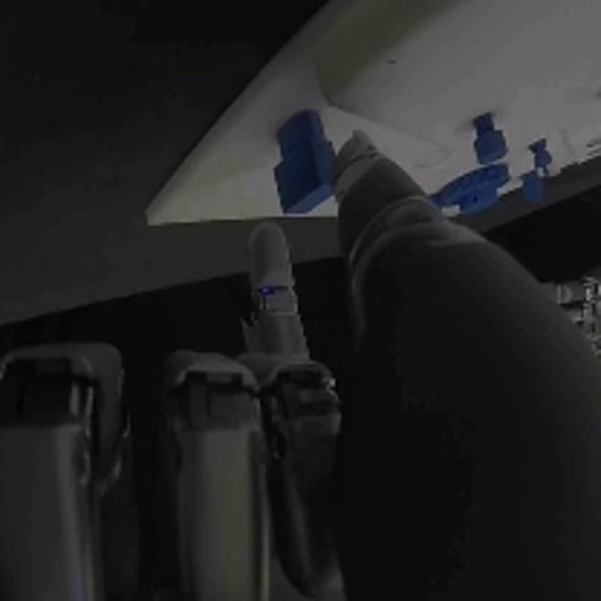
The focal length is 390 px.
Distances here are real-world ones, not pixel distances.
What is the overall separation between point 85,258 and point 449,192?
0.864 ft

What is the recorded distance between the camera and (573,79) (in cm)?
12.1

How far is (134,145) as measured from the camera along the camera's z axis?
0.133m

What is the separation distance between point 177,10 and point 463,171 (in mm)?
242

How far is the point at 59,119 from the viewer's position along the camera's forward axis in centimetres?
10.3

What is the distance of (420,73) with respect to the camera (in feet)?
0.330

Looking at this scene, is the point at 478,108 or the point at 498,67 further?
the point at 478,108

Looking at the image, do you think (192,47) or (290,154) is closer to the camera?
(192,47)

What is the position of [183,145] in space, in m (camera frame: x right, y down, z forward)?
(-0.046, -0.048, 0.145)

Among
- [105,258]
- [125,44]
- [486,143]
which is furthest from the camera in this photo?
[105,258]

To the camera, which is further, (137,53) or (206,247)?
(206,247)

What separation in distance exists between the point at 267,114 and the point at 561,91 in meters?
0.123

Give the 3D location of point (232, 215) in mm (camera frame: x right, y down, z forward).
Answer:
(-38, -37, 211)

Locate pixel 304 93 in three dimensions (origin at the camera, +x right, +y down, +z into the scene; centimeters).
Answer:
(0.1, -5.6, 12.5)

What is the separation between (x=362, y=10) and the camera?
9.1 centimetres

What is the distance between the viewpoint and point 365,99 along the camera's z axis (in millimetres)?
107

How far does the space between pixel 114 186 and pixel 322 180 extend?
90 millimetres

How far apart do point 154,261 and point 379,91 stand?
0.206m

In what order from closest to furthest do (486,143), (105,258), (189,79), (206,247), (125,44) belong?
(125,44) < (189,79) < (486,143) < (105,258) < (206,247)

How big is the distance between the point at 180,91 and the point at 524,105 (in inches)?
5.34

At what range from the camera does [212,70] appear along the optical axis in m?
0.112

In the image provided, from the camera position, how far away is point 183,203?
17.7cm

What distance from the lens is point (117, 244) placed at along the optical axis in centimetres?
20.9
